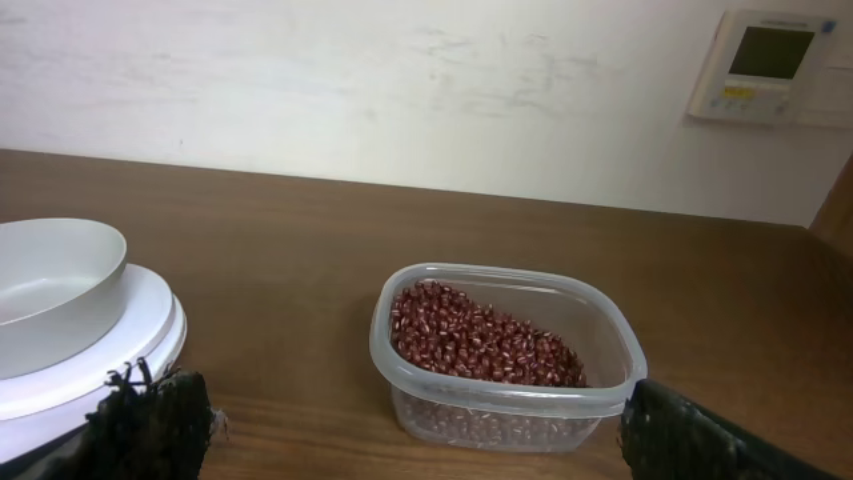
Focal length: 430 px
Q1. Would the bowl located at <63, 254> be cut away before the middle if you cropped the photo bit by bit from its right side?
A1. No.

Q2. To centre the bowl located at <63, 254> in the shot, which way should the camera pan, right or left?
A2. Left.

